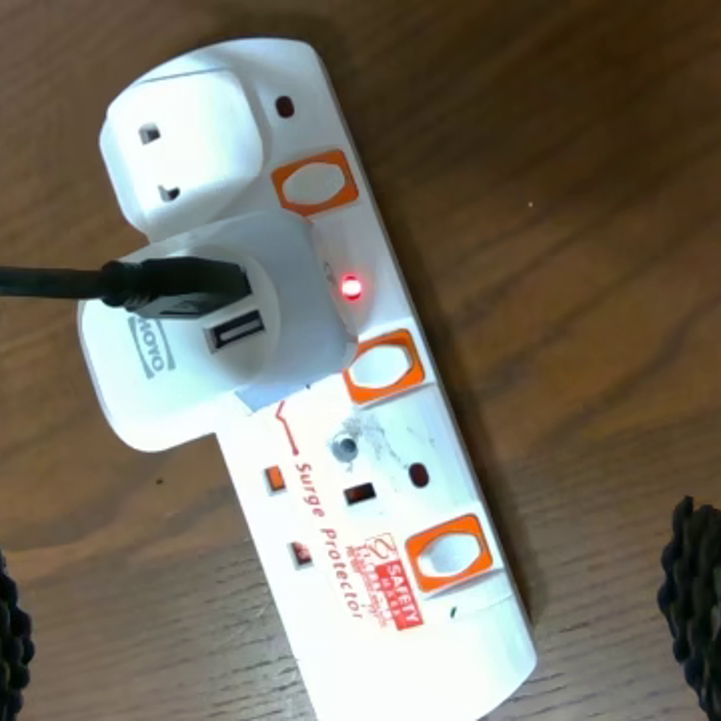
From the hand camera, give the white adapter near (227, 147)'s vertical offset from the gripper centerline. Use metres. Count down as positive.

-0.049

You're trying to reach the white adapter near (227, 147). Move left or right?

left

remaining gripper advance to the white adapter near (227, 147) in metres?

0.116

